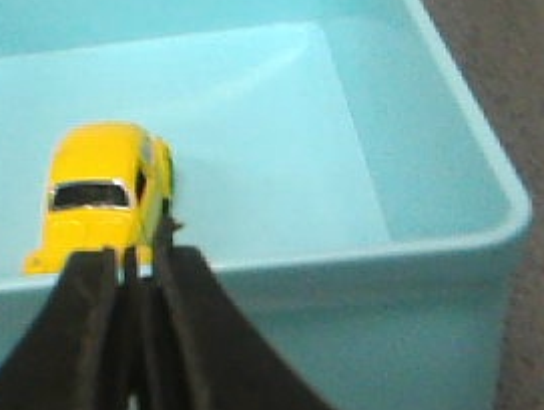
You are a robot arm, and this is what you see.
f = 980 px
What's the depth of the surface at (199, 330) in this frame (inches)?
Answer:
3.7 in.
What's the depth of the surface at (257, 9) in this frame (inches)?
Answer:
20.1 in.
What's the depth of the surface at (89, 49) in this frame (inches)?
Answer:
20.3 in.
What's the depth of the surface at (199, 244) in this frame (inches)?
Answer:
15.1 in.
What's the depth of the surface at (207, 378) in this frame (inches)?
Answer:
3.4 in.
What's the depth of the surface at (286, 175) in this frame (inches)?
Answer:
16.2 in.
